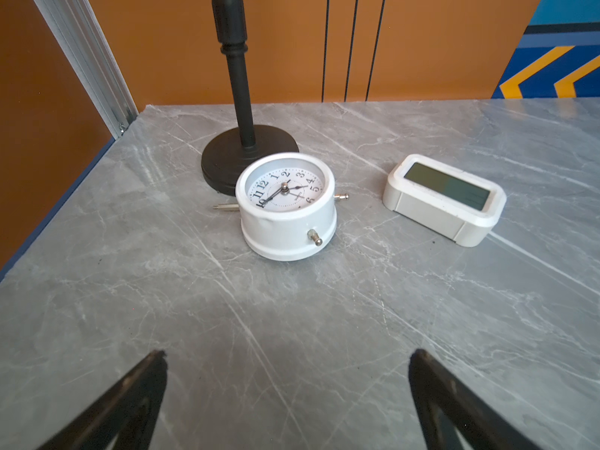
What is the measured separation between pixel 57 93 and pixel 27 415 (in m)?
0.321

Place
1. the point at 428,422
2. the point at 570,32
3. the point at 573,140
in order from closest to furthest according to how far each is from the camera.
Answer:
the point at 428,422
the point at 573,140
the point at 570,32

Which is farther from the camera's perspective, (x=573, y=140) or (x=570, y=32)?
(x=570, y=32)

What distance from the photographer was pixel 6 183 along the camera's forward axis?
221 mm

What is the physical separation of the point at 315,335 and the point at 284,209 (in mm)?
89

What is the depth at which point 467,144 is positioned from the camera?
12.51 inches

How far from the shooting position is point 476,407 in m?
0.072

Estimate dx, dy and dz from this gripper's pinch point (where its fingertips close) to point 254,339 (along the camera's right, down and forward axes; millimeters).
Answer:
(-27, 25, 80)

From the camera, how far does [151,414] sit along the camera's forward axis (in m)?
0.082

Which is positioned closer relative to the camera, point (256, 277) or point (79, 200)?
point (256, 277)

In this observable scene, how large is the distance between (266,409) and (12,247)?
0.269m

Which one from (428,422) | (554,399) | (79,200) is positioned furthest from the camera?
(79,200)

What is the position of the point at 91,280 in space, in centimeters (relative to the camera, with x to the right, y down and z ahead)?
(-17.5, 4.3, 20.3)

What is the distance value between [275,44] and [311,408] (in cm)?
40.9

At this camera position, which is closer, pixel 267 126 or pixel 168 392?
pixel 168 392

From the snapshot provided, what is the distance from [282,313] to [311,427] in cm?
6.5

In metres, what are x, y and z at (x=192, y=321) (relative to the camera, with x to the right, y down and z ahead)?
(-0.080, 0.066, 0.183)

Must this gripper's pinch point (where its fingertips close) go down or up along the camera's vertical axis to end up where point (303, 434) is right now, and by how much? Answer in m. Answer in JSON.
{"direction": "down", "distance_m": 0.061}

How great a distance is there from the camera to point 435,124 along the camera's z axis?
0.348 m

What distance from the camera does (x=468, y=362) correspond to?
16.7cm

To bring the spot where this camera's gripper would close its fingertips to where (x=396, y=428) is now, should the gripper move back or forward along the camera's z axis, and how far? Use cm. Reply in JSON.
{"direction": "forward", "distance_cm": 5.1}

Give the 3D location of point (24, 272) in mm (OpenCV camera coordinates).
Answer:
(-240, 38, 208)

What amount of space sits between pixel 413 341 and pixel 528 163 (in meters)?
0.255

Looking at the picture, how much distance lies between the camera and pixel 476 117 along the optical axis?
35.7 cm

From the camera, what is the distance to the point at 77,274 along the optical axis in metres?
0.208

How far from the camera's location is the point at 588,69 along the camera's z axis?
402 mm

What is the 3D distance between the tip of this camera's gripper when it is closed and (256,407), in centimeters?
8.0
